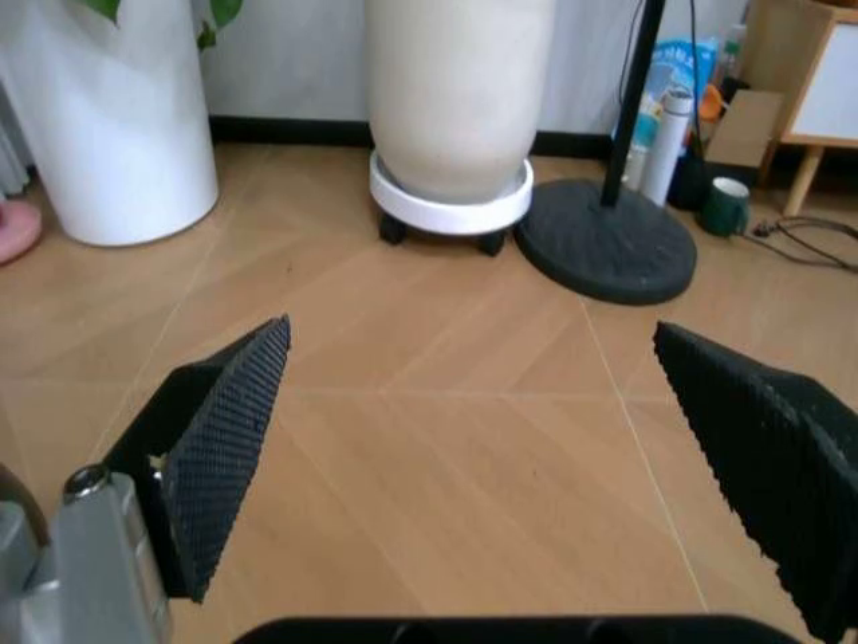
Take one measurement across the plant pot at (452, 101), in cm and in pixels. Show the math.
Physical size ≈ 35.4 cm
Endpoints: (370, 101), (540, 101)
Size in the image = 540 - 370 = 170 px
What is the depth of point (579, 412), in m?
0.717
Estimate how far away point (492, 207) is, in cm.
93.8
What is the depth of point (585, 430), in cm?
69.3
